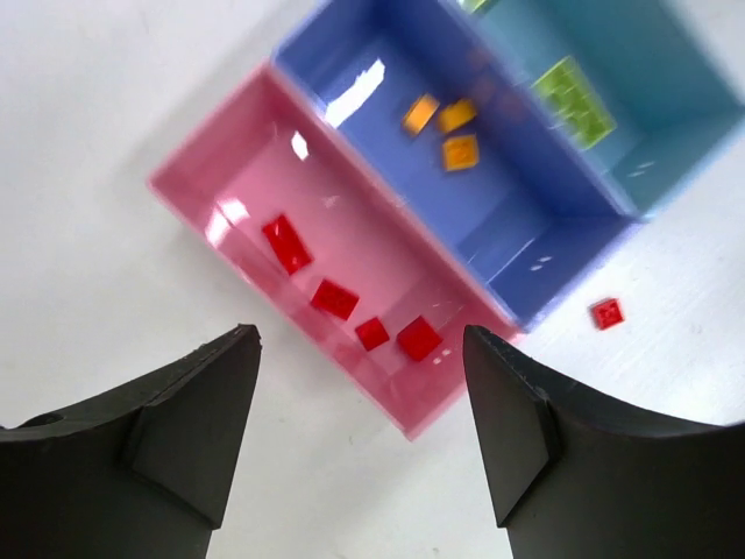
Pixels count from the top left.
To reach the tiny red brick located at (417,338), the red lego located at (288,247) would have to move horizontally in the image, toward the right.
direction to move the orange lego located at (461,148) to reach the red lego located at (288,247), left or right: left
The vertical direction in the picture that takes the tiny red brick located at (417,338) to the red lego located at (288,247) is up.
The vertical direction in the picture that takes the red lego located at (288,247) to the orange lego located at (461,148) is up.
